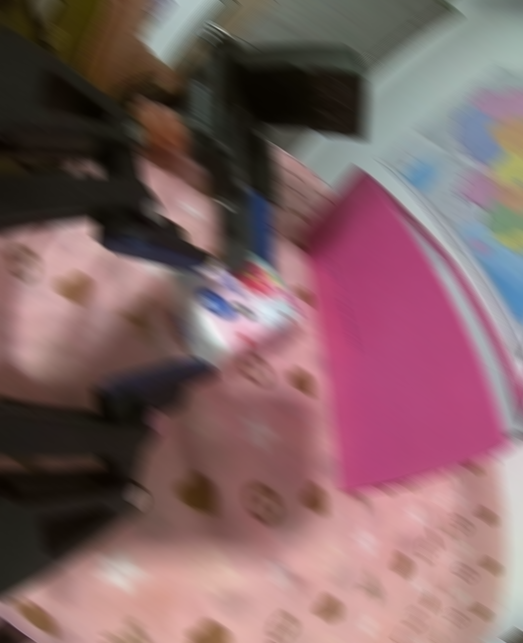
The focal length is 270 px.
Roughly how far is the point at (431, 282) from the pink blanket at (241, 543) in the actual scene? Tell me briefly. My estimate is 17 centimeters.
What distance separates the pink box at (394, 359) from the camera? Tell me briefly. That's 15 centimeters.
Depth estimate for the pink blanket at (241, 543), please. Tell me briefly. I'd estimate 9 centimeters.
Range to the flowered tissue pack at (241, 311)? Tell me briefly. I'd say 14 centimeters.
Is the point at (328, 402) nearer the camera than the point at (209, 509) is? Nope.
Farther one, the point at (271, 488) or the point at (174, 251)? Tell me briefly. Farther: the point at (271, 488)
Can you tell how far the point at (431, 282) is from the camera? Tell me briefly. About 14 centimeters from the camera.
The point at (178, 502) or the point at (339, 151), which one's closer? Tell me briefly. The point at (178, 502) is in front.
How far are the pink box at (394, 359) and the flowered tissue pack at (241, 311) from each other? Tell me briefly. Around 9 centimeters.
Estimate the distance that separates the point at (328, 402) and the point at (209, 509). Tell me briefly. 11 centimeters
